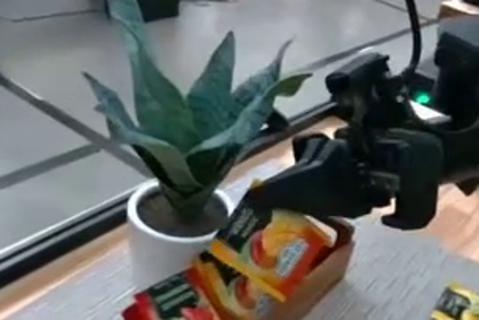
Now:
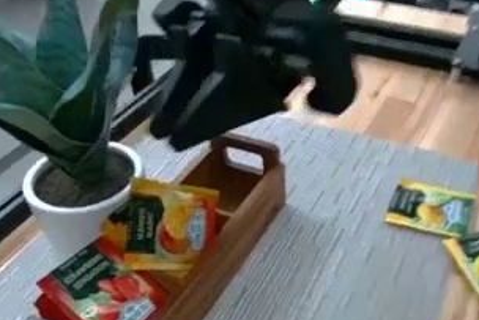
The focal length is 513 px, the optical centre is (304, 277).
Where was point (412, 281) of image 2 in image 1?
out of view
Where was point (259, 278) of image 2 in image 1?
out of view
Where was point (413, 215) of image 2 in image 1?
[457, 318]
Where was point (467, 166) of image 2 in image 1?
out of view
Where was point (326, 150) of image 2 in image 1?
[387, 239]
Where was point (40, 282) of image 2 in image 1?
[135, 296]
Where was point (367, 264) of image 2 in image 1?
out of view
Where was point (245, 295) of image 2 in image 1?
out of view
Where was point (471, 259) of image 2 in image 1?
out of view
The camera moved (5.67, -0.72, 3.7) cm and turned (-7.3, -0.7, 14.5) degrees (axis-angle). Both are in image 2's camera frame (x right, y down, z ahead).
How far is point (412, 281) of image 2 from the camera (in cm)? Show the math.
Match in image 1: out of view, so can't triangulate
Depth by eye ≈ 43.1 cm
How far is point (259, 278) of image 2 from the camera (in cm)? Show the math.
Match in image 1: out of view, so can't triangulate
Depth by eye ≈ 43.5 cm
